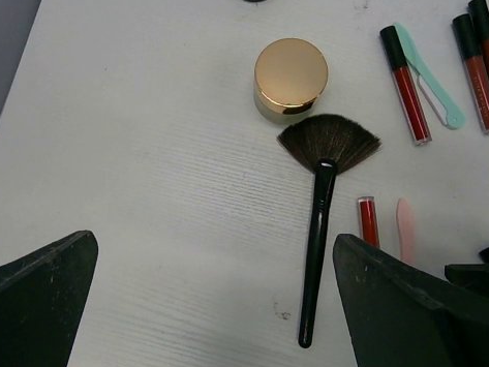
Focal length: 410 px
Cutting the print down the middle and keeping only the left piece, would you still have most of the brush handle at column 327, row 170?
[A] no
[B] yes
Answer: A
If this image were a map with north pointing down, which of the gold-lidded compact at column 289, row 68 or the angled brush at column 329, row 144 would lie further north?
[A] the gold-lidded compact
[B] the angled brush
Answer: B
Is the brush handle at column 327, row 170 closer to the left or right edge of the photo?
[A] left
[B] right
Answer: B
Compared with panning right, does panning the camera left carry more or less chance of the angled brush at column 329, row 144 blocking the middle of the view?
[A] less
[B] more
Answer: A
